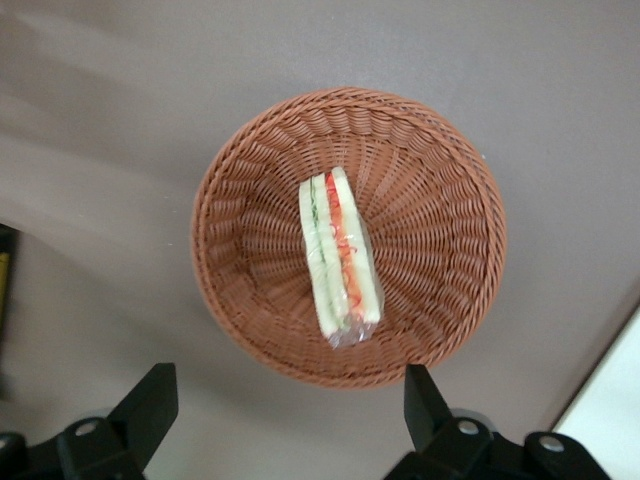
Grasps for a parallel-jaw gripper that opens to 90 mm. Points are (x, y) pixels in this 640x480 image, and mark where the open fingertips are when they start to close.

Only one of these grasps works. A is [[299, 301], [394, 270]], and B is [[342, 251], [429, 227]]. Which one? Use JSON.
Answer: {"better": "A", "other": "finger_hits_object"}

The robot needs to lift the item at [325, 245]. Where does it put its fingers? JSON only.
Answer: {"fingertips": [[291, 281], [394, 259]]}

